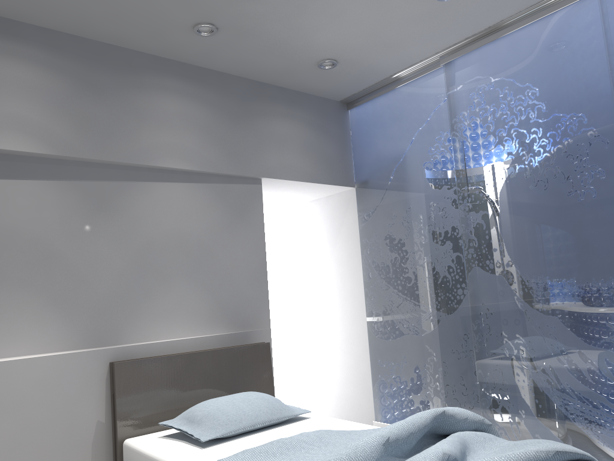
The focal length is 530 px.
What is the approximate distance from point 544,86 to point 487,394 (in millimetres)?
1975

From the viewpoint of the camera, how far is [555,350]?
312 centimetres

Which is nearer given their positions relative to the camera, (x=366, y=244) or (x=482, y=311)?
(x=482, y=311)

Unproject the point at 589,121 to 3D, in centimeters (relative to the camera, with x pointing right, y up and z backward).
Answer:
(159, 61, -300)

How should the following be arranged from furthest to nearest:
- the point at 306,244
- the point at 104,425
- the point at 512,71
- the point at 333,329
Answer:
the point at 306,244, the point at 333,329, the point at 512,71, the point at 104,425

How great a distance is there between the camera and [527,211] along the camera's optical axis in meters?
3.28

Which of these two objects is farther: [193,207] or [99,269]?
[193,207]

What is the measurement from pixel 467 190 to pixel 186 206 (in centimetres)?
191

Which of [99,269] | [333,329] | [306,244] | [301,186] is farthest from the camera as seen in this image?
[306,244]

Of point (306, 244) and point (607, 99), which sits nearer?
point (607, 99)

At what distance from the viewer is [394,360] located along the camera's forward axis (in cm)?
414

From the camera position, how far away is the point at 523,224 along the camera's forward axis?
3296 millimetres

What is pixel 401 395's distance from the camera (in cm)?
408

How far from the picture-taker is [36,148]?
295cm

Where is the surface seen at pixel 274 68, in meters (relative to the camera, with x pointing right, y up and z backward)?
(-0.24, 1.17, -3.83)

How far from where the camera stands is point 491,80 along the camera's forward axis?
349 cm

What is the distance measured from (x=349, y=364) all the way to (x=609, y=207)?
97.0 inches

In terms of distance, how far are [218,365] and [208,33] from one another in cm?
204

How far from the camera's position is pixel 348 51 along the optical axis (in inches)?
144

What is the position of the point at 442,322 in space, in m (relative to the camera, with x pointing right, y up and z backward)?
(0.97, -0.66, -3.79)

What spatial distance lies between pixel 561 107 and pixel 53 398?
3.24 metres

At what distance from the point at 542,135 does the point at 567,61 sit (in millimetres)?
436

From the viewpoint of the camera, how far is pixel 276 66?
150 inches
